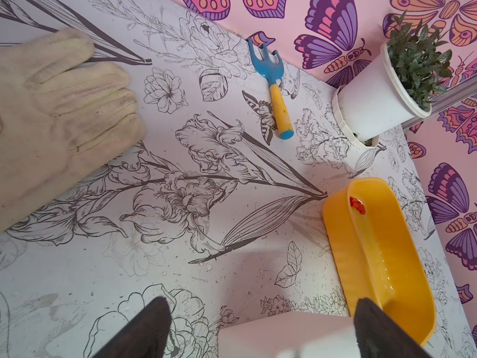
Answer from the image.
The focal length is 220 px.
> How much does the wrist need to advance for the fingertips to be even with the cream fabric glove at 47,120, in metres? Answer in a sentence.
The gripper's remaining advance to be level with the cream fabric glove at 47,120 is 0.148 metres.
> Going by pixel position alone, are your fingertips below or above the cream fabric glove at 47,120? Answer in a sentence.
In the image, the fingertips are below the cream fabric glove at 47,120.
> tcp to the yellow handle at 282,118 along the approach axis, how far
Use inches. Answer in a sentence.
The forward offset of the yellow handle at 282,118 from the gripper's fingertips along the gripper's pointing direction is 12.9 inches.
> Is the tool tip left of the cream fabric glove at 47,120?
No
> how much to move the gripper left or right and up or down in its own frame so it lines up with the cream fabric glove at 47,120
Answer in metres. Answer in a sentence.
To center the cream fabric glove at 47,120 on the tool axis, the gripper moves 0.201 metres to the left and 0.044 metres up.
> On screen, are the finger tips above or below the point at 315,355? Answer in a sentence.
The finger tips appear above the point at 315,355 in the image.
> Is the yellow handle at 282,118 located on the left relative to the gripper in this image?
No
